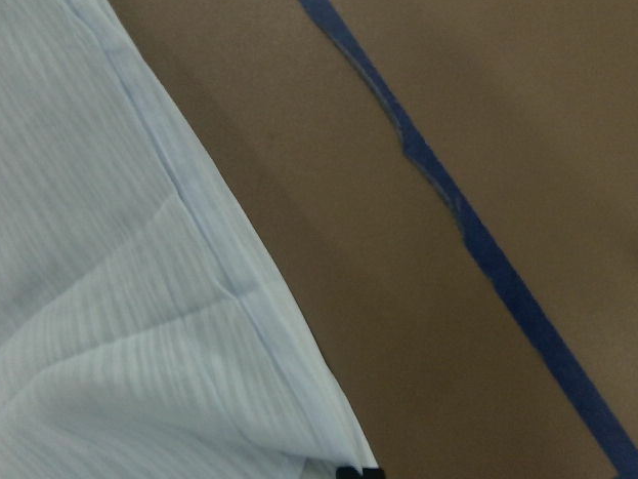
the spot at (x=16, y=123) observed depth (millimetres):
196
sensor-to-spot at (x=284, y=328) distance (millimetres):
175
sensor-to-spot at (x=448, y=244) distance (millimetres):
176
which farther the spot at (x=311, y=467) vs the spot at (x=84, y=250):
spot at (x=84, y=250)
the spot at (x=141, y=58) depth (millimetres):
193
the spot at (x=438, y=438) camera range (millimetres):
172
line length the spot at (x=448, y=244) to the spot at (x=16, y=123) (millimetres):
181
